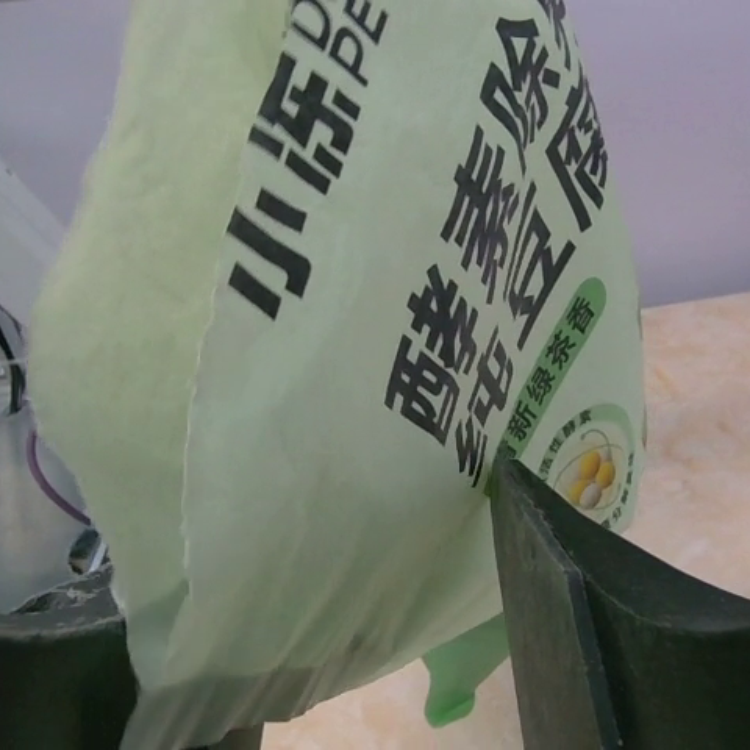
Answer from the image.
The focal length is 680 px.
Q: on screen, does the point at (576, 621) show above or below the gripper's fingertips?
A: below
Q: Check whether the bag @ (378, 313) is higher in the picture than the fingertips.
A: yes
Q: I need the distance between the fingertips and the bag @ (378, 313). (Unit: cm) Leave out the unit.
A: 5.8
